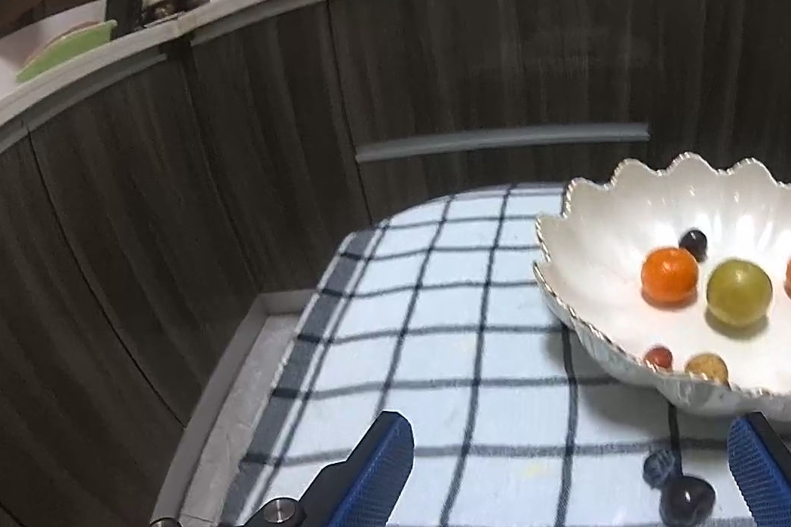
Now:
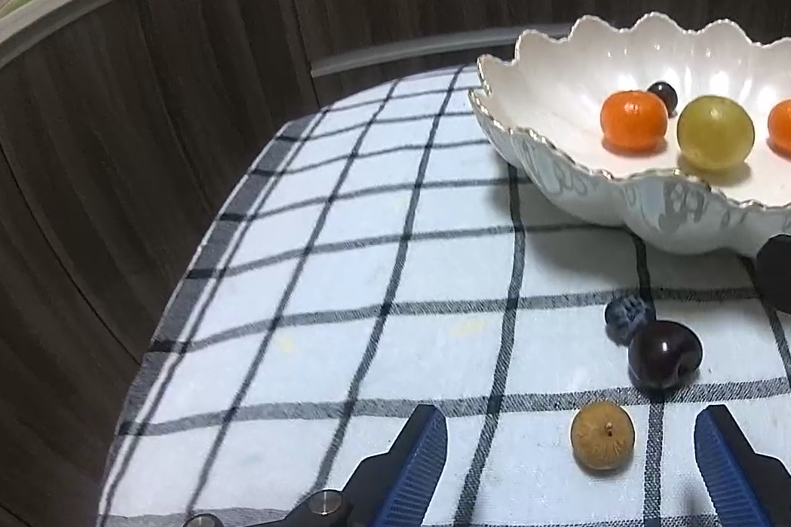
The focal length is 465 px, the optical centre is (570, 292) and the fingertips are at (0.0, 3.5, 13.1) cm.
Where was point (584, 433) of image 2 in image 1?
out of view
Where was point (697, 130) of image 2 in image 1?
[723, 296]
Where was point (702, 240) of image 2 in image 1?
[723, 409]
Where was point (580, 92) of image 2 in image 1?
[623, 240]
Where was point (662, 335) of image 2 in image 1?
[686, 487]
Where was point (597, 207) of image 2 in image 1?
[640, 383]
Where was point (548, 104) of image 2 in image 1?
[596, 254]
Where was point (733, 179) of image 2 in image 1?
[752, 332]
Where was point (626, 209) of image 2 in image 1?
[664, 391]
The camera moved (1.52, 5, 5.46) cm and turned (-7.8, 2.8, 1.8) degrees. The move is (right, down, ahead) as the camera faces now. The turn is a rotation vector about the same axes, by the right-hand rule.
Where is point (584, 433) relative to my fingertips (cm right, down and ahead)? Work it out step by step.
Same point in image 1: out of view, so can't triangulate
Depth: about 14.3 cm
Right of the camera: about 0.5 cm
Down from the camera: about 4.5 cm
Offset = (right, down, depth) - fingertips = (0.5, 4.5, 14.3) - (0.0, 3.5, 13.1) = (0.5, 1.0, 1.2) cm
Between the fingers? maybe
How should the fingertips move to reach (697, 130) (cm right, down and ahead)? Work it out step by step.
Same point in image 1: (723, 296)
Lens distortion: too large to triangulate
Depth: about 24.8 cm
Right of the camera: about 7.3 cm
Down from the camera: about -9.3 cm
Offset = (right, down, depth) - fingertips = (7.3, -9.3, 24.8) - (0.0, 3.5, 13.1) = (7.3, -12.8, 11.7) cm
Between the fingers? no
